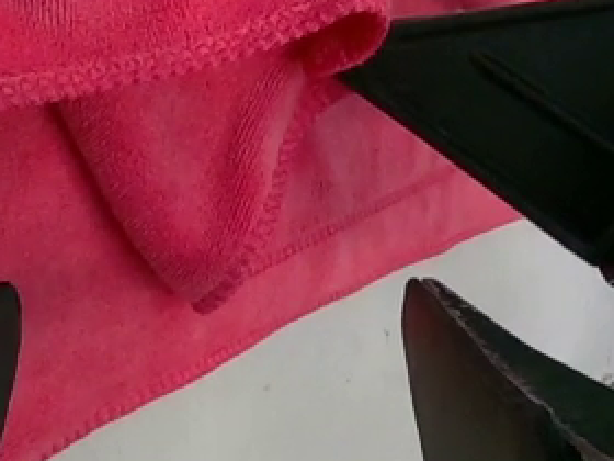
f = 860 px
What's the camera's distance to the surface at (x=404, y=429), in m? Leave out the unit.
0.390
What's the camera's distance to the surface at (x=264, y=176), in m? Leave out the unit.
0.214
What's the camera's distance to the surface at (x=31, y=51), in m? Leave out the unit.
0.158
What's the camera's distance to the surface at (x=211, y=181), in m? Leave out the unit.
0.206
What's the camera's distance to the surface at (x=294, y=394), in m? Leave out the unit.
0.301
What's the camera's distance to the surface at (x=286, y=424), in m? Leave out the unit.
0.301
